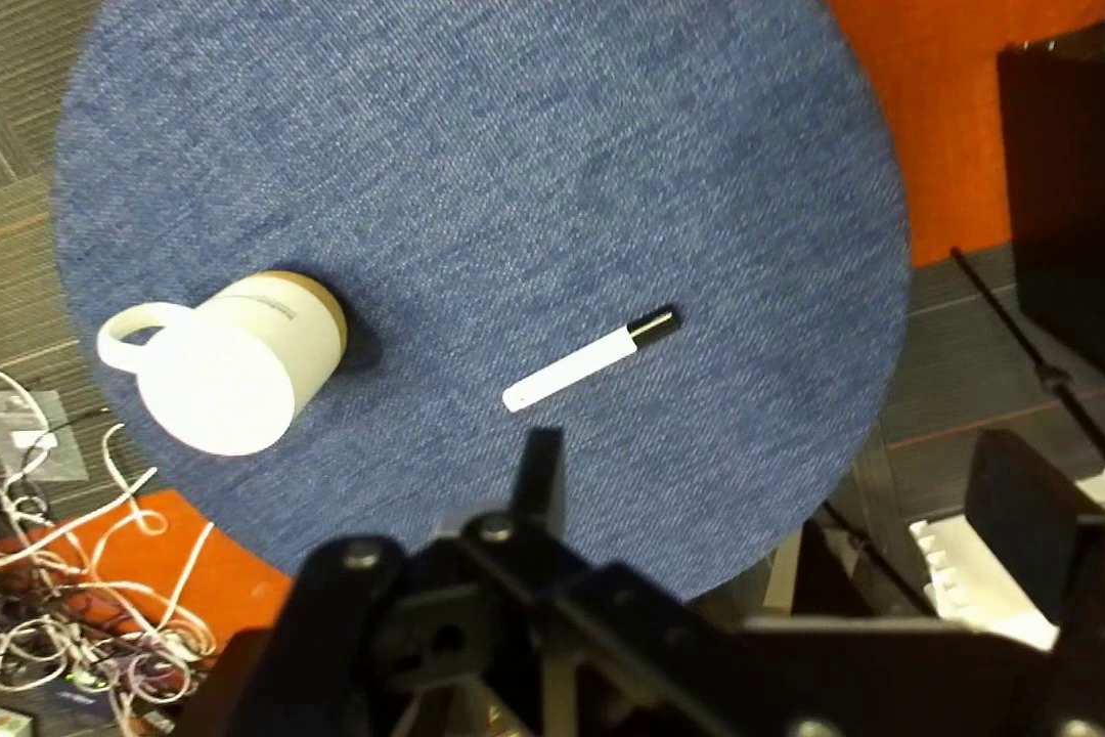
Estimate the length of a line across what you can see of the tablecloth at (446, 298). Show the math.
Physical size ≈ 59.2 cm
Opposite edges: (70, 298), (908, 298)
Size in pixels = 908 - 70 = 838 px
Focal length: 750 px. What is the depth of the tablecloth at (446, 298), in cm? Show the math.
Depth = focal length * physical size / size in pixels = 750 * 59.2 / 838 = 53.0 cm
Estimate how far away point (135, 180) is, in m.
0.495
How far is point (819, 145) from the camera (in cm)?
48.7
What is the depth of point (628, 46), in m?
0.461
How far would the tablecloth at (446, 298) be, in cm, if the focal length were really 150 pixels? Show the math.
Depth = focal length * physical size / size in pixels = 150 * 59.2 / 838 = 10.6 cm
